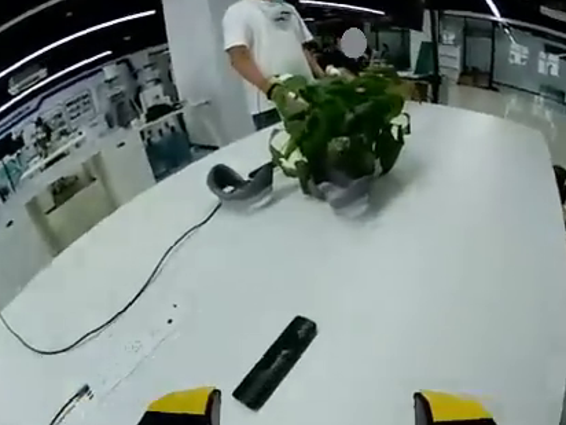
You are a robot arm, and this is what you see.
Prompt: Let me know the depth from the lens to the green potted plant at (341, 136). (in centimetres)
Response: 59.6 centimetres

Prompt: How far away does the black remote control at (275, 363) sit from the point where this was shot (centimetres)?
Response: 33.7 centimetres

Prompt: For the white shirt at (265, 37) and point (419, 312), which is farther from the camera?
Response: the white shirt at (265, 37)

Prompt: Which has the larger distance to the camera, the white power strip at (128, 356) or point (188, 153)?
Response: point (188, 153)

